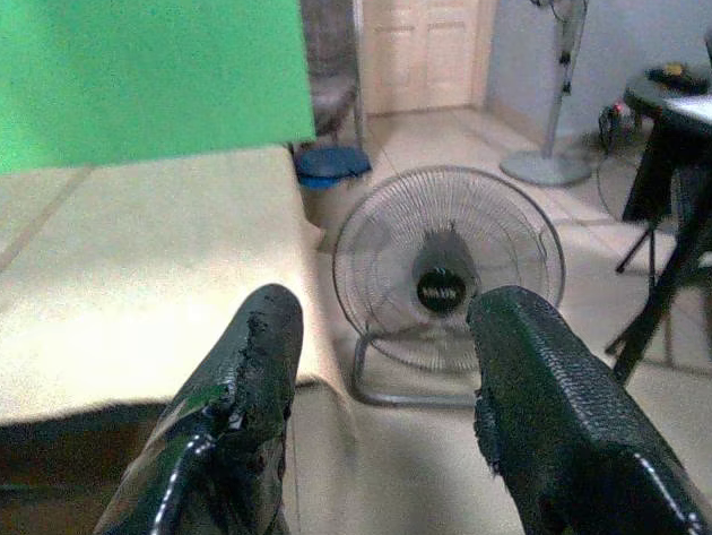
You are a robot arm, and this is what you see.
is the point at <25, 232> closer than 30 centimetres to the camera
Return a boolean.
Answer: False
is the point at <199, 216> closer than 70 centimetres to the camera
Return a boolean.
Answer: True
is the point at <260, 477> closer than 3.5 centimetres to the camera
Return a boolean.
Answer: False
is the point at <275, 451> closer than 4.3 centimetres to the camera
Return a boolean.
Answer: False
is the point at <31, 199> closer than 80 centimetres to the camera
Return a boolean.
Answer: True
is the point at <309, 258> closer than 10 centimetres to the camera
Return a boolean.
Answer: False
